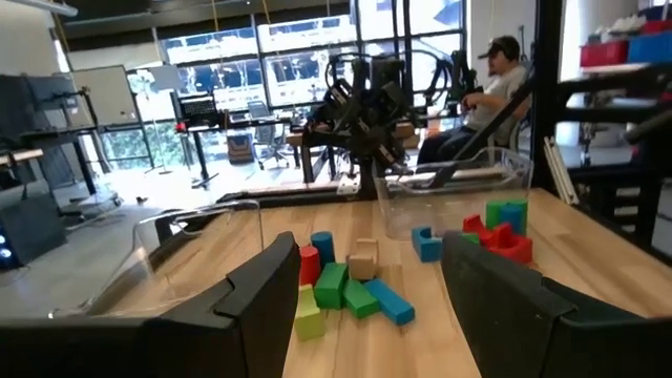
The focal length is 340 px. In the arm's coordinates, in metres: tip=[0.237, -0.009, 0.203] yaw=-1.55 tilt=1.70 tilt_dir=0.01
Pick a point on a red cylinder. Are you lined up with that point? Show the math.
Red cylinder: at (309, 274)
Spot straight below the gripper: below the picture
Gap right in the picture ≈ -0.062 m
Gap up in the picture ≈ 0.291 m
Picture right, in the arm's axes = (cos(yaw), sin(yaw)) = (cos(-1.55), sin(-1.55)) = (0.021, -1.000)
Picture up, in the arm's axes = (-sin(yaw), cos(yaw)) = (1.000, 0.021)
Move = gap right × picture right + gap up × picture up = -0.062 × (0.021, -1.000) + 0.291 × (1.000, 0.021) = (0.290, 0.068) m
Goal = tip + move = (0.237, -0.009) + (0.290, 0.068) = (0.527, 0.059) m
Length of the move = √(0.290² + 0.068²) = 0.298 m
Lined up (within 0.02 m)? 0.298 ≥ 0.02, so no
